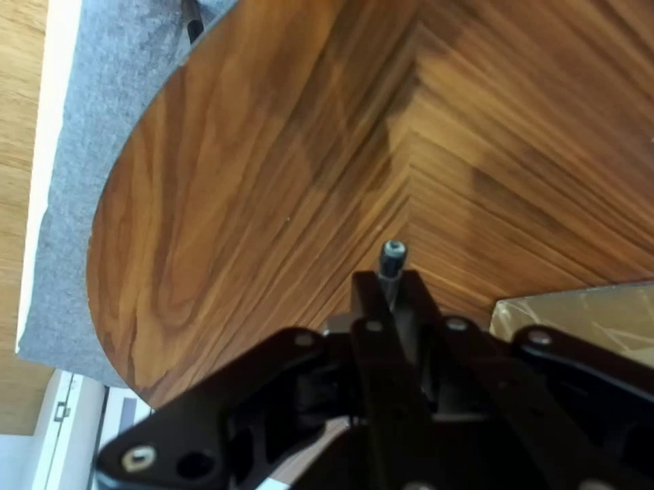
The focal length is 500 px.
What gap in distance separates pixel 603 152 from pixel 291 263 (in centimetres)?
11.7

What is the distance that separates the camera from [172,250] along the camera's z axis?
196 mm

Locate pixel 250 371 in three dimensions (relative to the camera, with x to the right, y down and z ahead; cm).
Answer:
(-1.6, 2.7, 10.6)

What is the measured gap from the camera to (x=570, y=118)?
6.17 inches

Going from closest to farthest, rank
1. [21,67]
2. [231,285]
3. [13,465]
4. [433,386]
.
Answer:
[433,386] → [231,285] → [21,67] → [13,465]

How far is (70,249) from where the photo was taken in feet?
2.85

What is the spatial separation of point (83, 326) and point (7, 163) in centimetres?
52.5

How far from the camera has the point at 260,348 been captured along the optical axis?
114mm

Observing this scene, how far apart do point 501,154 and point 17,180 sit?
1401 millimetres

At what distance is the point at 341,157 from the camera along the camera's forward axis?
16.4 cm

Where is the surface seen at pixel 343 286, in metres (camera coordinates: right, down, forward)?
(0.007, 0.019, 0.221)

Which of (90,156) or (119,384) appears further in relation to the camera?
(119,384)

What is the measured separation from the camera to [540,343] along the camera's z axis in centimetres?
12.0

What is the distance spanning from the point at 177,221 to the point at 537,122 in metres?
0.13

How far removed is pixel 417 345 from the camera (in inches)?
5.47

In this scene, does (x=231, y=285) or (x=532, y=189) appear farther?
(x=231, y=285)

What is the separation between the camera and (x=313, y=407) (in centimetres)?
12.2
